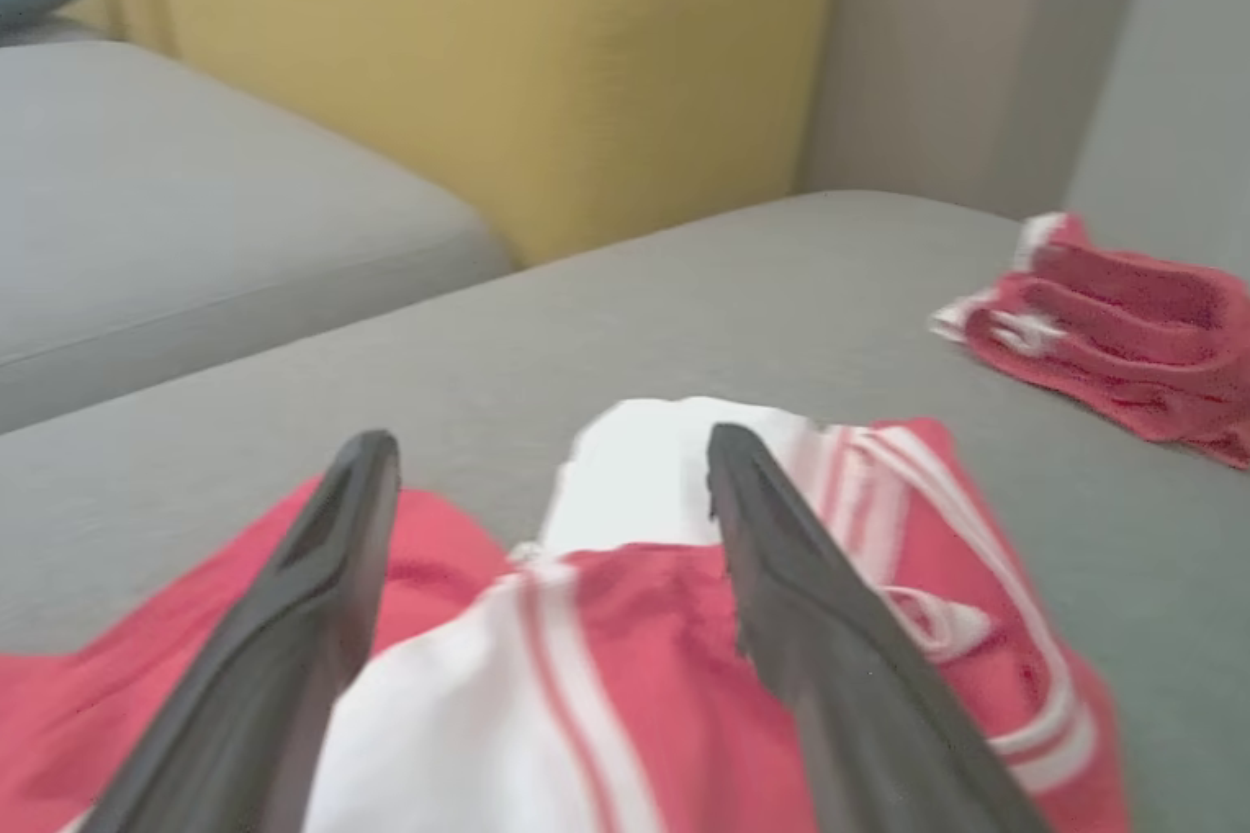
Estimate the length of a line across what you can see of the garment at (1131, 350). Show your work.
Physical size ≈ 7.5 cm
Edges: (1102, 413), (1174, 262)
Apparent size = sqrt((1174 - 1102)^2 + (413 - 262)^2) = 167 px
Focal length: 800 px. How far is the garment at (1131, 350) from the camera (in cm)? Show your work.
Depth = focal length * physical size / apparent size = 800 * 7.5 / 167 = 35.9 cm
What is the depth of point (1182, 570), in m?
0.288
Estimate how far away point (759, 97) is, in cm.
72.8
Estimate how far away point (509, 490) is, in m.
0.303
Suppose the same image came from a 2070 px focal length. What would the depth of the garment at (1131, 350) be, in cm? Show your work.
Depth = focal length * physical size / apparent size = 2070 * 7.5 / 167 = 93.0 cm
